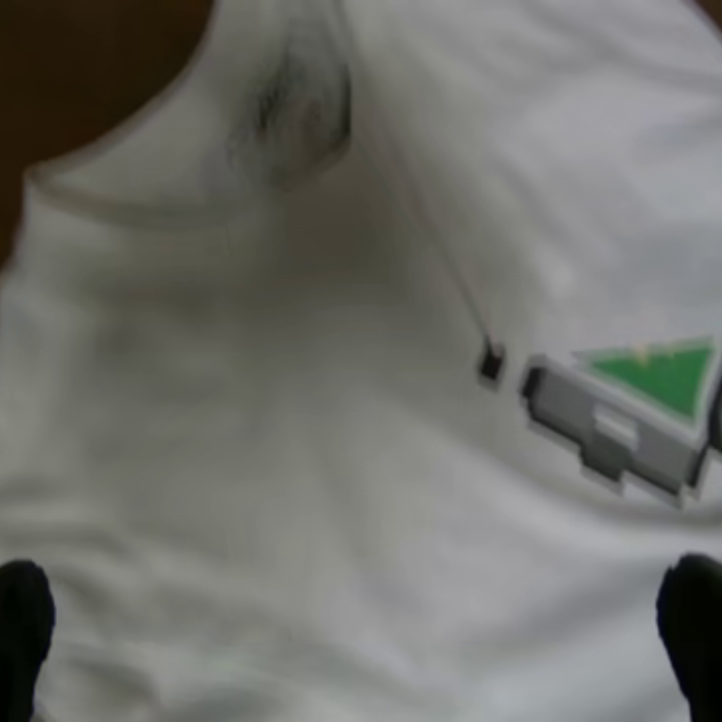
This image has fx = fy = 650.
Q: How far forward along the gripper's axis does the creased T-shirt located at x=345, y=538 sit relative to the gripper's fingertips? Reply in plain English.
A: Along the gripper's pointing direction, the creased T-shirt lies ahead of the fingertips by 9.9 cm.
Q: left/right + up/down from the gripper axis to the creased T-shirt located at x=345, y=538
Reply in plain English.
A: To center the creased T-shirt located at x=345, y=538 on the tool axis, the gripper moves 0.3 cm left and 7.7 cm down.
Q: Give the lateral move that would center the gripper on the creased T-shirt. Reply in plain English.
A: The arm's lateral step to align the jaws with the creased T-shirt is 0.3 cm left.
